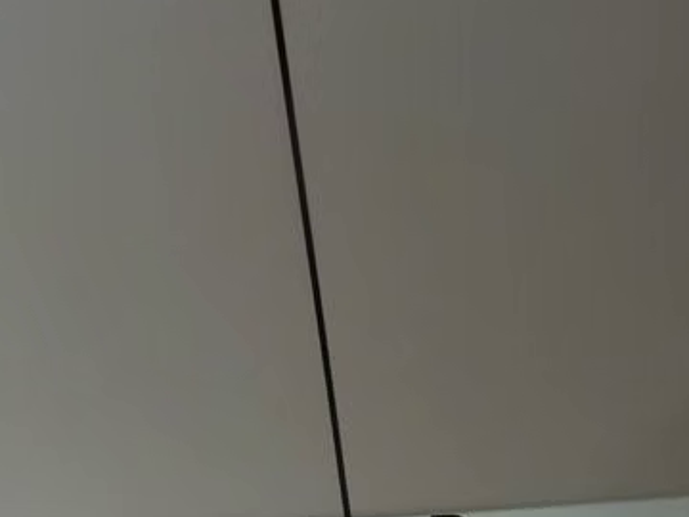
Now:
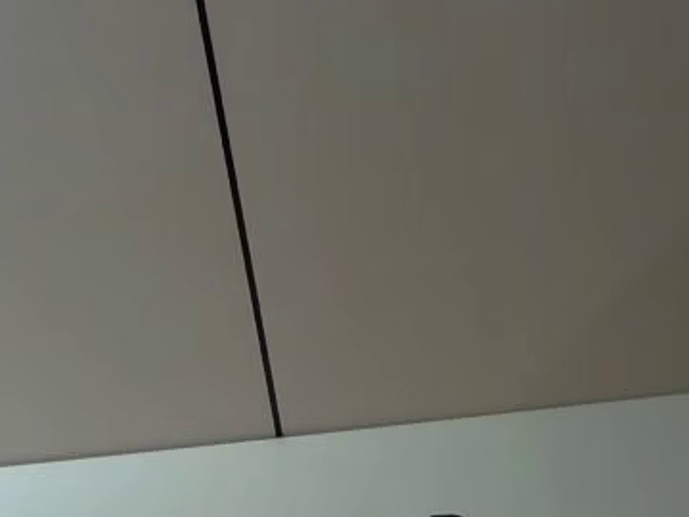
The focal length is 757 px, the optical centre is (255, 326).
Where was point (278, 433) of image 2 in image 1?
[347, 516]
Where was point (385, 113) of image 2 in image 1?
[475, 189]
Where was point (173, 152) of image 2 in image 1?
[249, 224]
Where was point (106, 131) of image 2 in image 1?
[181, 201]
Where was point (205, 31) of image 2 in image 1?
[289, 103]
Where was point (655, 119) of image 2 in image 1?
out of view
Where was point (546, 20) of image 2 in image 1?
[651, 96]
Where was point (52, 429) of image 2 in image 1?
[109, 503]
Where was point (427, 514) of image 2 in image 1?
out of view
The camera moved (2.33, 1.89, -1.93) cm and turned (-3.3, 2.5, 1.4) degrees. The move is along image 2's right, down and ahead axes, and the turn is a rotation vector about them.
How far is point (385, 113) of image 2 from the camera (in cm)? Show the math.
Same point in image 1: (475, 189)
Lens distortion: small
With the camera's turn undone = (475, 189) rotated by (3.3, -2.5, -1.4) degrees = (438, 140)
Parallax in x = 438 - 385 = 53 px
Pixels from centre = 438 - 255 = 183 px
Depth = (focal length × move right - pixels from centre × move ahead) / parallax = (757 × 2.33 - 183 × (-1.93)) / 53 = (1763.81 - (-353.19)) / 53 = 2117 / 53 = 39.9 cm
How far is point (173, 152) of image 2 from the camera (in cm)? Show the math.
Same point in image 1: (249, 224)
Lens distortion: small
With the camera's turn undone = (249, 224) rotated by (3.3, -2.5, -1.4) degrees = (213, 180)
Parallax in x = 213 - 173 = 40 px
Pixels from centre = 213 - 255 = -42 px
Depth = (focal length × move right - pixels from centre × move ahead) / parallax = (757 × 2.33 - (-42) × (-1.93)) / 40 = (1763.81 - 81.06) / 40 = 1682.75 / 40 = 42.1 cm
